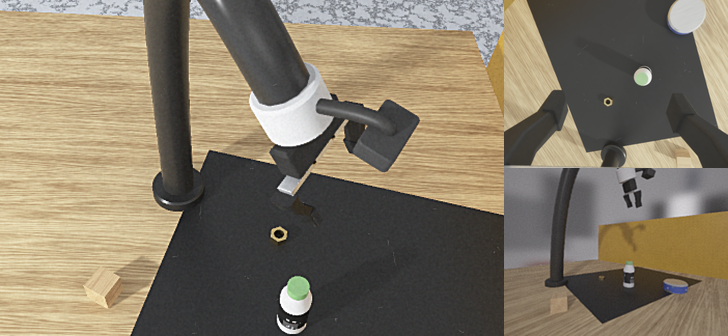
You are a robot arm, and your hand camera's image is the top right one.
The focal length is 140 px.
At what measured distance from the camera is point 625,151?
0.49 m

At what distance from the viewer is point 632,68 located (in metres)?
0.44

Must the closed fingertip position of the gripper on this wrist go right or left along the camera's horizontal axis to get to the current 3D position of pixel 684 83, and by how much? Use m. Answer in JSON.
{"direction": "right", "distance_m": 0.194}

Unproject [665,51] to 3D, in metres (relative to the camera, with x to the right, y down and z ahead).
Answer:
(0.140, -0.090, 0.408)

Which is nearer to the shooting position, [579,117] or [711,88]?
[711,88]

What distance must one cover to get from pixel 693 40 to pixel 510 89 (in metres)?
0.66

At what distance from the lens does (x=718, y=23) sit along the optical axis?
366mm

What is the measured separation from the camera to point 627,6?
1.337 feet

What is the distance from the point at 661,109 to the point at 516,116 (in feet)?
1.85

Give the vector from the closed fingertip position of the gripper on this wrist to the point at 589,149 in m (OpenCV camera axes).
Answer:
(-0.099, 0.228, 0.415)

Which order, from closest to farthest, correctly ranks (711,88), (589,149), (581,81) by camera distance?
(711,88) < (581,81) < (589,149)

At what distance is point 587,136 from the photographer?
52.5cm

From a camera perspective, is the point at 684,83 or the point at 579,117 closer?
the point at 684,83

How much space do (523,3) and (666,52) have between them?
0.49 metres

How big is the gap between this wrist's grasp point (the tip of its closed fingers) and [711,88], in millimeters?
382

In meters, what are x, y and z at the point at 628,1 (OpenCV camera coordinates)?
(0.036, -0.231, 0.404)

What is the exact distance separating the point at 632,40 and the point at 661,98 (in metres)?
0.19

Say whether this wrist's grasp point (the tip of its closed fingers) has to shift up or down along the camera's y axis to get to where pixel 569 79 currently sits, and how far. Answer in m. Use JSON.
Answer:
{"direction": "up", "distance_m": 0.031}

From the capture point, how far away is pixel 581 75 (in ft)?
1.58

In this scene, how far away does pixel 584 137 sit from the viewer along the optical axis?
529mm

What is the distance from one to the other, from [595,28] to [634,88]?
0.22m

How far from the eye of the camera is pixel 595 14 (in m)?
0.43

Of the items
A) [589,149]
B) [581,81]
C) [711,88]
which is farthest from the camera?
[589,149]

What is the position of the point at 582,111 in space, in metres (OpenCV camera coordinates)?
(-0.118, 0.098, 0.510)

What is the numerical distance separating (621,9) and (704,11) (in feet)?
0.69

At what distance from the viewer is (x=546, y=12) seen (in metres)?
0.47
